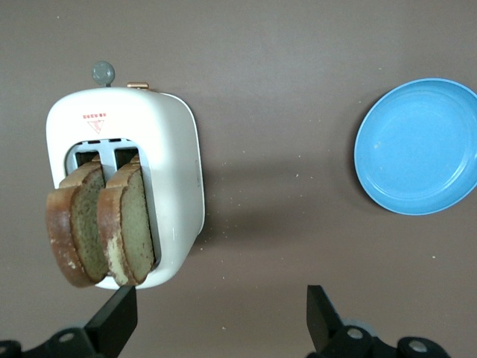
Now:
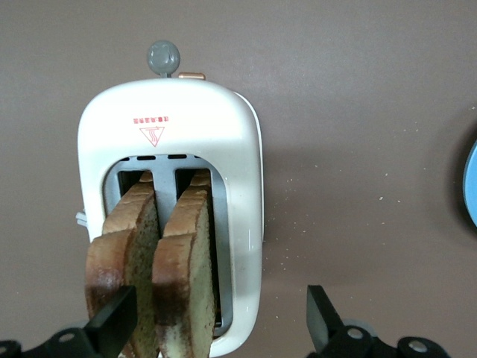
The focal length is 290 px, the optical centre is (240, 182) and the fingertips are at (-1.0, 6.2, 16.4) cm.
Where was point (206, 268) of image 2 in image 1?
[142, 217]
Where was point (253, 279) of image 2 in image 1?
[174, 225]
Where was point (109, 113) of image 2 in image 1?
[66, 112]
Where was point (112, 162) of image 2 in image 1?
[70, 146]
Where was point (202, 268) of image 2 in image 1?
[137, 214]
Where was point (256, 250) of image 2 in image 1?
[175, 204]
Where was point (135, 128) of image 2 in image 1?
[84, 121]
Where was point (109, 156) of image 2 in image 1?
[68, 141]
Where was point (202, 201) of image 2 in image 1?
[135, 169]
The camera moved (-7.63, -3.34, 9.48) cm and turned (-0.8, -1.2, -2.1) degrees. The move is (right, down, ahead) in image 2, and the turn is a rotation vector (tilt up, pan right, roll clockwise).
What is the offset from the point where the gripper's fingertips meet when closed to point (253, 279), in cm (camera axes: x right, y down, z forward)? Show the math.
Same point in image 1: (174, 225)
Lens distortion: small
Corrected for the turn = (174, 225) rotated by (0.8, 1.2, 2.1) degrees = (179, 218)
Shift in x = 179 - 253 = -74 px
Pixels from centre = 179 - 240 = -61 px
Depth = (focal length * move right - pixels from centre * move ahead) / shift = (290 * (-7.63) - (-61) * 9.48) / (-74) = (-2212.7 - (-578.28)) / (-74) = -1634.42 / (-74) = 22.1 cm
Right of the camera = (x - centre x) * depth / focal length = (253 - 240) * 22.1 / 290 = 1.0 cm
Down from the camera = (y - centre y) * depth / focal length = (279 - 182) * 22.1 / 290 = 7.4 cm
From the fingertips = (right, down, depth) - fingertips = (1.0, 7.4, 22.1) - (-1.0, 6.2, 16.4) = (2.0, 1.2, 5.7) cm
Would closing now pinch that exact spot? no
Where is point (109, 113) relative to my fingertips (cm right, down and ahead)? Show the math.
Same point in image 1: (66, 112)
Lens distortion: small
Corrected for the turn = (66, 112) rotated by (0.8, 1.2, 2.1) degrees = (76, 102)
Shift in x = 76 - 109 = -33 px
Pixels from centre = 76 - 240 = -164 px
Depth = (focal length * move right - pixels from centre * move ahead) / shift = (290 * (-7.63) - (-164) * 9.48) / (-33) = (-2212.7 - (-1554.72)) / (-33) = -657.98 / (-33) = 19.9 cm
Right of the camera = (x - centre x) * depth / focal length = (109 - 240) * 19.9 / 290 = -9.0 cm
Down from the camera = (y - centre y) * depth / focal length = (113 - 182) * 19.9 / 290 = -4.7 cm
From the fingertips = (right, down, depth) - fingertips = (-9.0, -4.7, 19.9) - (-1.0, 6.2, 16.4) = (-8.0, -10.9, 3.5) cm
Would closing now pinch that exact spot? no
